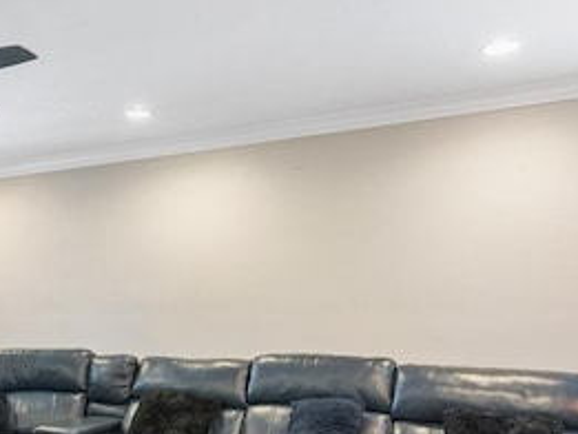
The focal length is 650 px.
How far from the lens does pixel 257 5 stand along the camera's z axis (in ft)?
10.4

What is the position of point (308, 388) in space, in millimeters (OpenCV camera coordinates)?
(106, 1038, 3914)

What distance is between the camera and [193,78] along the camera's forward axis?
406cm

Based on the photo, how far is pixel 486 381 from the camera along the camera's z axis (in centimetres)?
368

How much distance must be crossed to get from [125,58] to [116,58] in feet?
0.16

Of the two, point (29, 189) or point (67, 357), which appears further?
point (29, 189)

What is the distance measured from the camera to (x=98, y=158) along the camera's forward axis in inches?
220

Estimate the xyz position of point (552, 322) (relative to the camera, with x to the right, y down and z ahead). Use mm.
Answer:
(1565, 676, 4345)

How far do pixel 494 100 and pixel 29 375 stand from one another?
3.68 meters

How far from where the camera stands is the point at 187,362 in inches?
170

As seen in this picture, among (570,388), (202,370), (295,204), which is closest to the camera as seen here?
(570,388)

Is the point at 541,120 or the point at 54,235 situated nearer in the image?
the point at 541,120

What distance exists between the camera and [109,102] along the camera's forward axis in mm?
4395

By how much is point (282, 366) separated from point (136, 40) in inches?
81.8

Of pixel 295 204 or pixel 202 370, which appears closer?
pixel 202 370

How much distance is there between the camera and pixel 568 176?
4.43 meters

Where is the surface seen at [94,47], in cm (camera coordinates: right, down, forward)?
(-105, -89, 348)

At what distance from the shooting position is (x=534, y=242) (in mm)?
4434

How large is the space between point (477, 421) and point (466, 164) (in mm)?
1810

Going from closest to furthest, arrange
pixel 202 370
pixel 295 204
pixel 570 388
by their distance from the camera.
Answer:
pixel 570 388, pixel 202 370, pixel 295 204

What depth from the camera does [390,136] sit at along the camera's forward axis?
481 centimetres

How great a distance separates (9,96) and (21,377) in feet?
6.64

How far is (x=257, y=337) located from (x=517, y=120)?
2.22m
